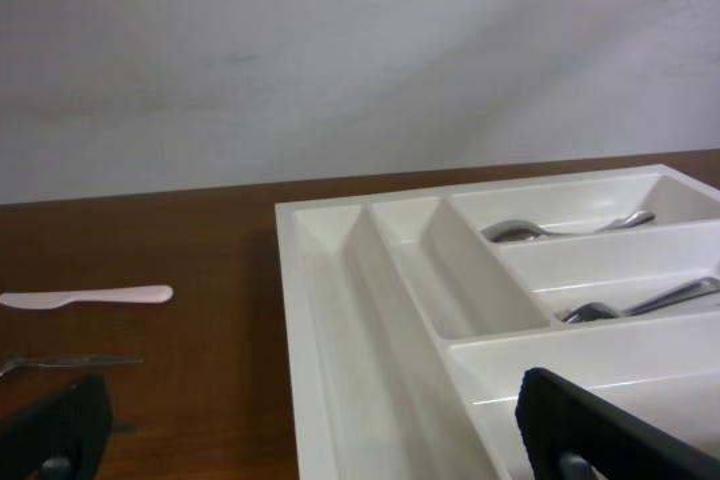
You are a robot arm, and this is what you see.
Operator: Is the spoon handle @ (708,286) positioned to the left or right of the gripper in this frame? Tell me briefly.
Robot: The answer is right.
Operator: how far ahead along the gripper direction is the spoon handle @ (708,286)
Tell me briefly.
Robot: Approximately 24.6 cm.
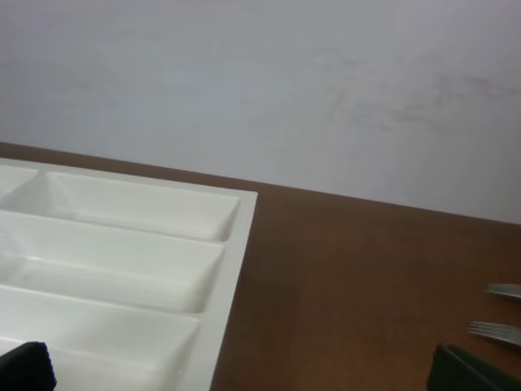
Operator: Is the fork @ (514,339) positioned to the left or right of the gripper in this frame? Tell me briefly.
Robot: The answer is right.
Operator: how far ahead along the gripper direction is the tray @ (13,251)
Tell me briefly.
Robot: Approximately 27.8 cm.
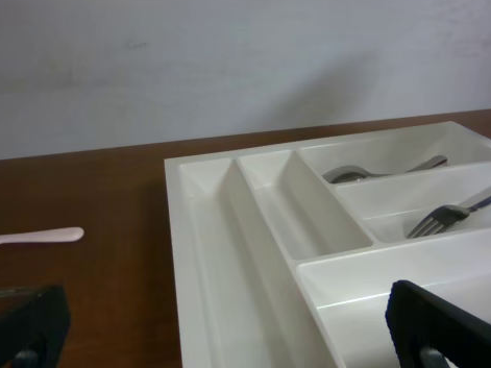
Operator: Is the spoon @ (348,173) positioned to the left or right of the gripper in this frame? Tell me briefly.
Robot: The answer is right.
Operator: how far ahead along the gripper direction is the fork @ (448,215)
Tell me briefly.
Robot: Approximately 25.1 cm.
